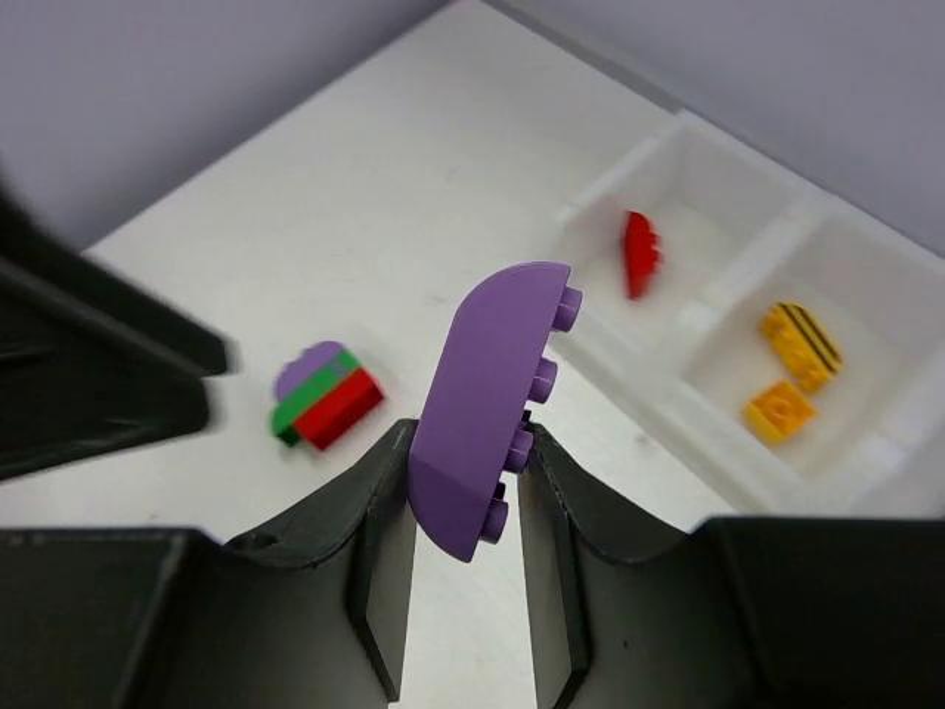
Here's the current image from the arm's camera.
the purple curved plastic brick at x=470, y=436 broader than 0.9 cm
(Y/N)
Y.
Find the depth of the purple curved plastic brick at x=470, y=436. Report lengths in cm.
I'd say 11.7 cm.
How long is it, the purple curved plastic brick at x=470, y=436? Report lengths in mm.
Roughly 61 mm at its longest.
